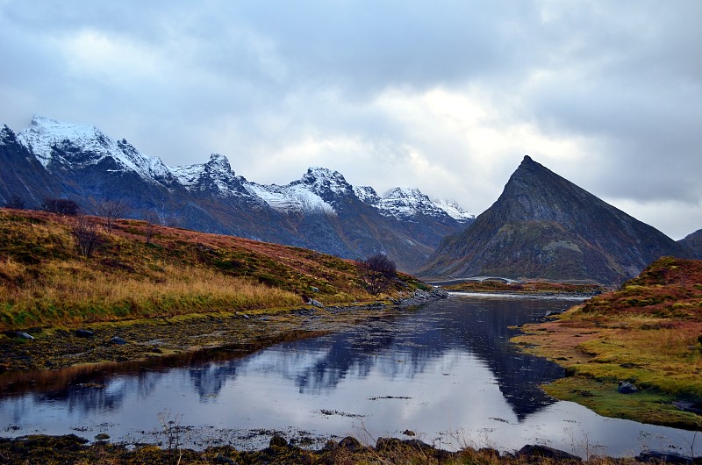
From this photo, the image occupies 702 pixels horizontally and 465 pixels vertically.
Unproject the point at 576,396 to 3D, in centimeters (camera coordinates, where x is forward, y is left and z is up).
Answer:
(2288, -1026, -746)

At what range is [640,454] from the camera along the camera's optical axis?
14.8 metres

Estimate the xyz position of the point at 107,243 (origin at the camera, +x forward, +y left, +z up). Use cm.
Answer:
(6231, 3023, -136)

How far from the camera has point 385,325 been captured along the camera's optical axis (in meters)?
53.5

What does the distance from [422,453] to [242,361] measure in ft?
59.9

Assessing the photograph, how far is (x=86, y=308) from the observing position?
124 ft

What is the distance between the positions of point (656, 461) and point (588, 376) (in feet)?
46.2

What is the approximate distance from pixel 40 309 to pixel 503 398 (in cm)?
3003

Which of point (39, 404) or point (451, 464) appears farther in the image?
point (39, 404)

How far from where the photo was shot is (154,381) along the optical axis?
2283cm

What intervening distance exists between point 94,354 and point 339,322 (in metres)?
30.0

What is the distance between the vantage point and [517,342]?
42438 mm

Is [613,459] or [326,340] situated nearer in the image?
[613,459]

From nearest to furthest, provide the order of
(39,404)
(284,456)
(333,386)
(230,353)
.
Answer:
1. (284,456)
2. (39,404)
3. (333,386)
4. (230,353)

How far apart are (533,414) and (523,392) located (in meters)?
3.86

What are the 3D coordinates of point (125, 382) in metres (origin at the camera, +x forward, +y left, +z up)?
(22.28, 9.99, -6.64)

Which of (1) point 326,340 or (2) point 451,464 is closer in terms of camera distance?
(2) point 451,464

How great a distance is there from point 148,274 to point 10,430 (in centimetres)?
4304

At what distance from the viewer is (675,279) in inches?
3108

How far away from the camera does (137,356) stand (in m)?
27.9

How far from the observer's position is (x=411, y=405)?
21156 mm

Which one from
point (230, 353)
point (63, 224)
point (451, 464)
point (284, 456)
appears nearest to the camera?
point (451, 464)

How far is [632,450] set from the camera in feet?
50.4
